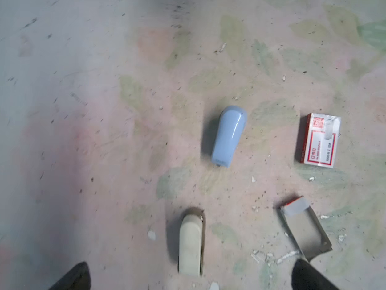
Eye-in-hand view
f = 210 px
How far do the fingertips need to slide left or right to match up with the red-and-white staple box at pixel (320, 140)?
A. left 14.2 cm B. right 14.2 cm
B
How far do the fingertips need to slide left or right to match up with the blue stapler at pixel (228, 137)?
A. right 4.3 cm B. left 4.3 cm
A
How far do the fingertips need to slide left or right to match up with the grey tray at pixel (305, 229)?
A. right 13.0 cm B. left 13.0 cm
A
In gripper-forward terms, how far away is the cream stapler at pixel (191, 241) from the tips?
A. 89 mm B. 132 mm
A
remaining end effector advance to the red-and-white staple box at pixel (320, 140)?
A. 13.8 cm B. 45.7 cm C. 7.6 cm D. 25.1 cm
A
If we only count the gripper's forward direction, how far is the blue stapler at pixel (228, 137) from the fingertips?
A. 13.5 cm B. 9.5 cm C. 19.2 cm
A
